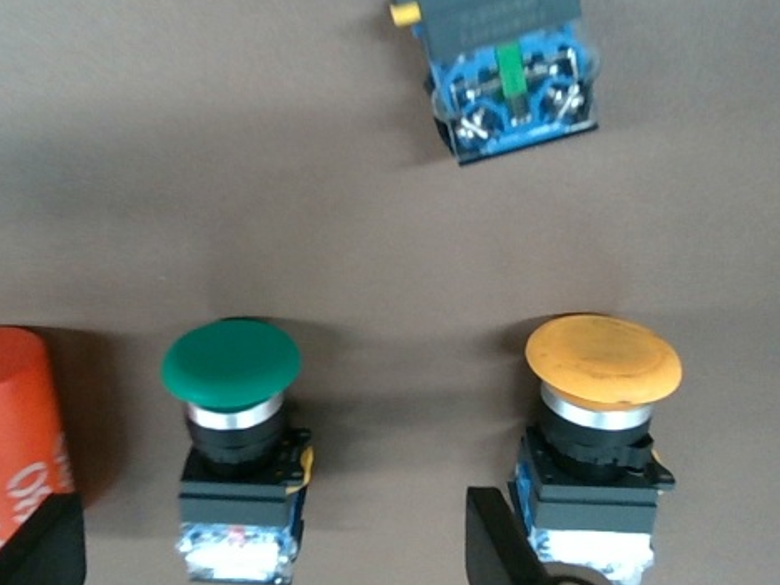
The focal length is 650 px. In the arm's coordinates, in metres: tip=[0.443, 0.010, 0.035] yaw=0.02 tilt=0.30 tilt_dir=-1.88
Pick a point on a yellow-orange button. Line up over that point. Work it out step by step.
Yellow-orange button: at (598, 422)
Going straight down, the gripper lands at: (301, 399)
Gap right in the picture ≈ 0.082 m
Gap up in the picture ≈ 0.016 m, ignoring height (the point only appears below the landing spot because of the viewpoint)
Picture right, in the arm's axes = (cos(yaw), sin(yaw)) = (cos(0.02), sin(0.02)) = (1.000, 0.020)
Picture up, in the arm's axes = (-sin(yaw), cos(yaw)) = (-0.020, 1.000)
Move = gap right × picture right + gap up × picture up = 0.082 × (1.000, 0.020) + 0.016 × (-0.020, 1.000) = (0.082, 0.018) m
Goal = tip + move = (0.443, 0.010) + (0.082, 0.018) = (0.525, 0.028) m
Distance to move = √(0.082² + 0.018²) = 0.084 m
Lined up before the move (within 0.02 m)? 0.084 ≥ 0.02, so no
